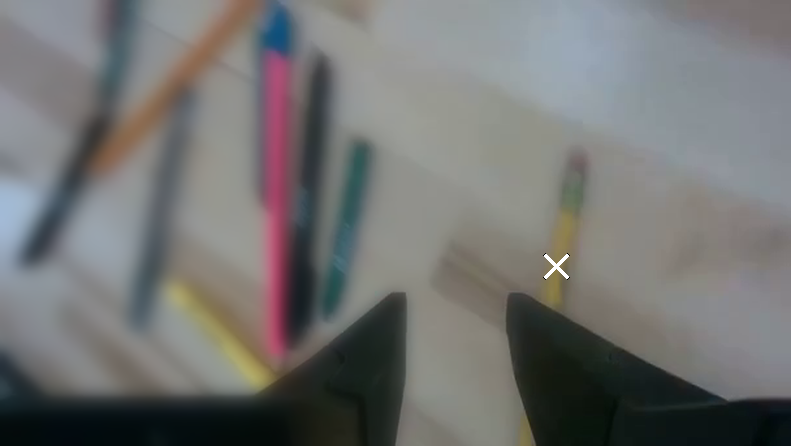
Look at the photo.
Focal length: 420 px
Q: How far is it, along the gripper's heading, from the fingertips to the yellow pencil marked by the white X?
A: Approximately 2.3 inches.
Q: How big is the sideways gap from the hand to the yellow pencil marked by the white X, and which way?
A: Right: 1.8 inches.
